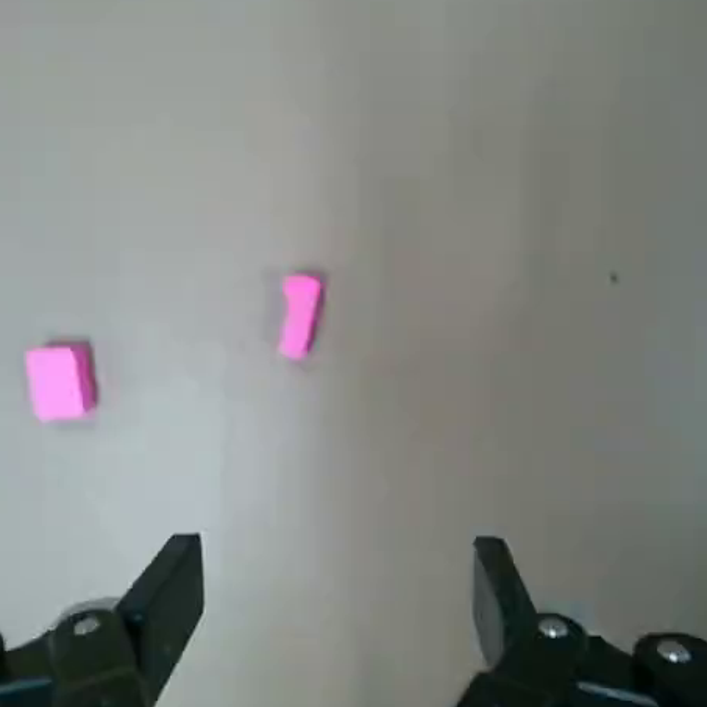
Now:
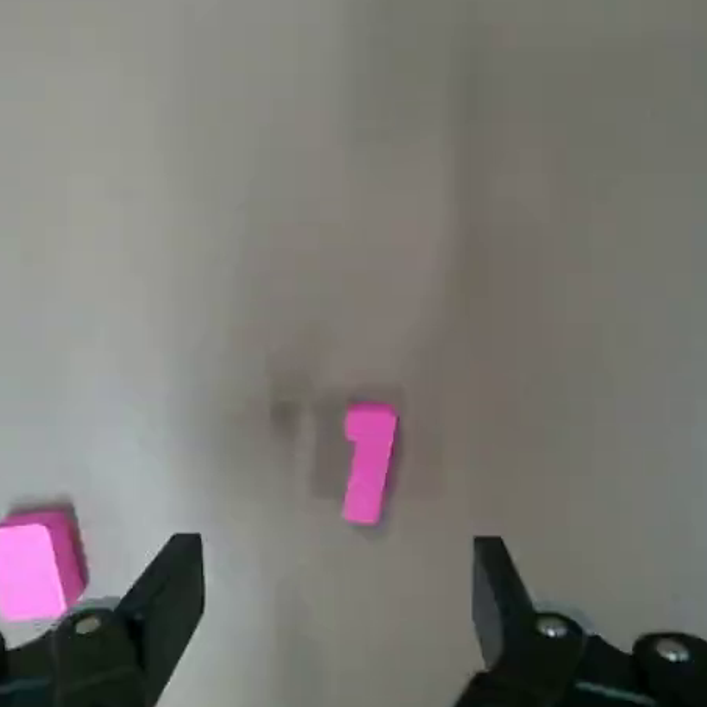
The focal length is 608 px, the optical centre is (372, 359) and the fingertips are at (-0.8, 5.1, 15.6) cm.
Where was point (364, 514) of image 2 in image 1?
[294, 350]
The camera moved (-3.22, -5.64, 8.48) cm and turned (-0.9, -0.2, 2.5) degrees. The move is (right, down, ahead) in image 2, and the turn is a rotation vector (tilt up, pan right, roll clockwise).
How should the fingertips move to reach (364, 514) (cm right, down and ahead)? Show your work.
Match in image 1: (294, 350)
Lens distortion: small
With the camera's turn undone = (294, 350) rotated by (0.9, 0.2, -2.5) degrees = (296, 344)
Disparity in y = 344 − 514 = -170 px
Pixels from centre = 344 − 359 = -15 px
Depth = (focal length × move down − pixels from centre × move ahead) / disparity = (608 × (-5.64) − (-15) × 8.48) / (-170) = (-3429.12 − (-127.2)) / (-170) = -3301.92 / (-170) = 19.4 cm
Right of the camera = (x − centre x) × depth / focal length = (364 − 372) × 19.4 / 608 = -0.3 cm
Down from the camera = (y − centre y) × depth / focal length = (514 − 359) × 19.4 / 608 = 4.9 cm
From the fingertips = (right, down, depth) − fingertips = (-0.3, 4.9, 19.4) − (-0.8, 5.1, 15.6) = (0.5, -0.2, 3.8) cm
Between the fingers? no
